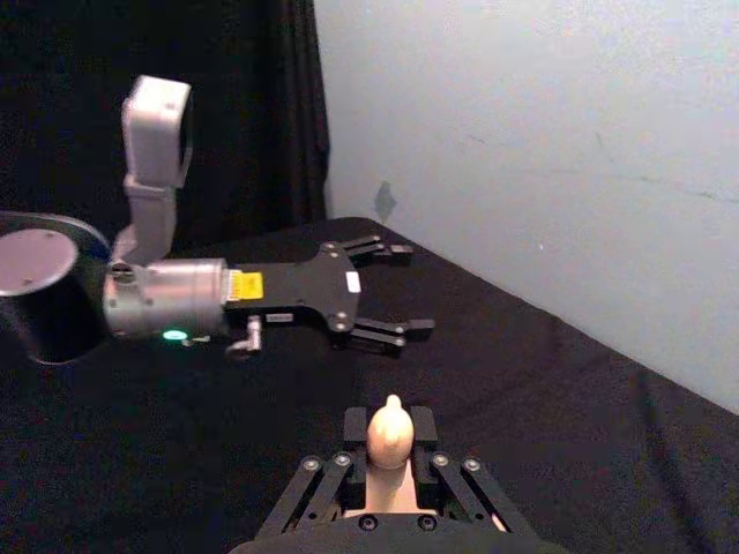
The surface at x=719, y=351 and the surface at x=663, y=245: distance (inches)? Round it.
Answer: 4in
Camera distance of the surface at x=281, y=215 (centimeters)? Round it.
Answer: 99cm
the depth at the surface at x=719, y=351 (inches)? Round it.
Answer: 15in
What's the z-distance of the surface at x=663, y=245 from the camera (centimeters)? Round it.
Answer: 41cm
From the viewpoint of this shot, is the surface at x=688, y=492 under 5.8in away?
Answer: no
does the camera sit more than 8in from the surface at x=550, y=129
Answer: yes
